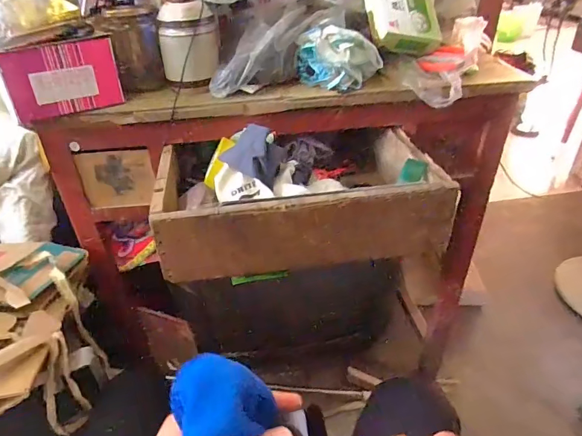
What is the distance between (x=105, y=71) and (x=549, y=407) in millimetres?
1264

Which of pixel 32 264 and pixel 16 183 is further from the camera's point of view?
pixel 16 183

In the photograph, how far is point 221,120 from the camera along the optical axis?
2.225ft

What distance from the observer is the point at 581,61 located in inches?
84.08

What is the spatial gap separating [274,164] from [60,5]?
0.426 meters

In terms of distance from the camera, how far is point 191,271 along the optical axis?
576 millimetres

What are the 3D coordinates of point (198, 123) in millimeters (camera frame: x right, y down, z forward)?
(-157, -159, 677)

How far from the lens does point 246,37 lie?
66.9 centimetres

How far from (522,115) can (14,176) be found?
2642 mm

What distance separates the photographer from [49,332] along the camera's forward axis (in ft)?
1.852

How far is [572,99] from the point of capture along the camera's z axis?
2.262 m

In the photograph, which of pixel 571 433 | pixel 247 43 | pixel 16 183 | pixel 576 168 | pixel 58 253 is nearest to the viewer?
pixel 247 43

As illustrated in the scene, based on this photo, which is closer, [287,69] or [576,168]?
[287,69]

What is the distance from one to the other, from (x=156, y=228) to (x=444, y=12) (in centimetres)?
74.2

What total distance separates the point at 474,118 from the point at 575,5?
186.1cm

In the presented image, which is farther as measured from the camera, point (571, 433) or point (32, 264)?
point (571, 433)

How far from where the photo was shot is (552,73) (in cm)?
224.9

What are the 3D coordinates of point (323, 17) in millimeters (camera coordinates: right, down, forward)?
(55, -349, 712)

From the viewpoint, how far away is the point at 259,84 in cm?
66.8

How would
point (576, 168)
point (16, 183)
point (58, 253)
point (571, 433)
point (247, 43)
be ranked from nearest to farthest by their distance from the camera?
point (247, 43)
point (58, 253)
point (16, 183)
point (571, 433)
point (576, 168)

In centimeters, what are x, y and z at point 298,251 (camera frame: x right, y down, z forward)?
(1.0, 4.8, 58.4)

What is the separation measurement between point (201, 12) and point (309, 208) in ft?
1.203

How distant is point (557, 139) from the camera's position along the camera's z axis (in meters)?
2.257
